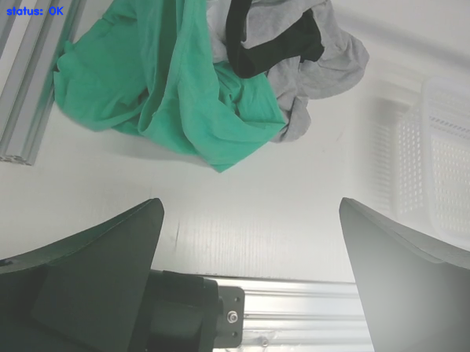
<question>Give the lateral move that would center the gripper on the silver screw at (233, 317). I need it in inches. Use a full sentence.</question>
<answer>To be in line with the silver screw at (233, 317), the fingertips should slide 0.9 inches left.</answer>
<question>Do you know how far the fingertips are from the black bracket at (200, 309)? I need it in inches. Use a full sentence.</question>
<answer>The distance separating the black bracket at (200, 309) from the fingertips is 5.7 inches.</answer>
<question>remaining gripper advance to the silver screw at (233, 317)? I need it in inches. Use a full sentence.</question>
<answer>For the fingertips to be even with the silver screw at (233, 317), the arm must advance 0.7 inches.</answer>
